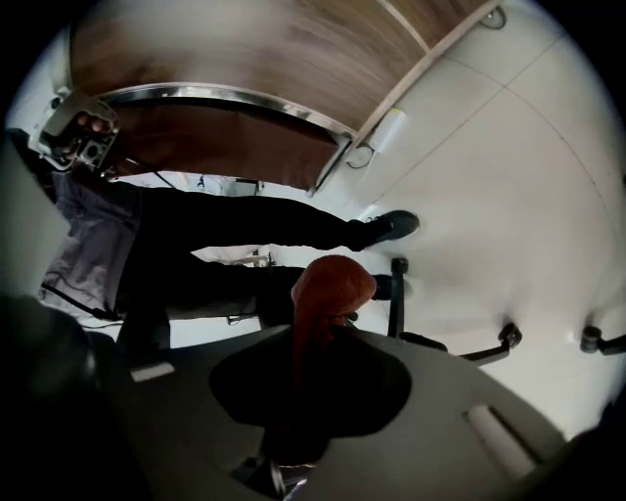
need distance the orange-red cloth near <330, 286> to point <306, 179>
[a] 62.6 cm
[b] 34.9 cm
[a]
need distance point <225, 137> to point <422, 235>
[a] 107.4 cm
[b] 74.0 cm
[b]
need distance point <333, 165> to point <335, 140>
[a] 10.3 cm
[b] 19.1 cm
[a]
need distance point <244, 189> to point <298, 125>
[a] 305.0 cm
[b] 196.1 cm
[a]
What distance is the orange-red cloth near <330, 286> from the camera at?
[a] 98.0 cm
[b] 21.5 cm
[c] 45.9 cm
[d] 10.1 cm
[d]
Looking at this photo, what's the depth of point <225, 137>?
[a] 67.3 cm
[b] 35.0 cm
[b]
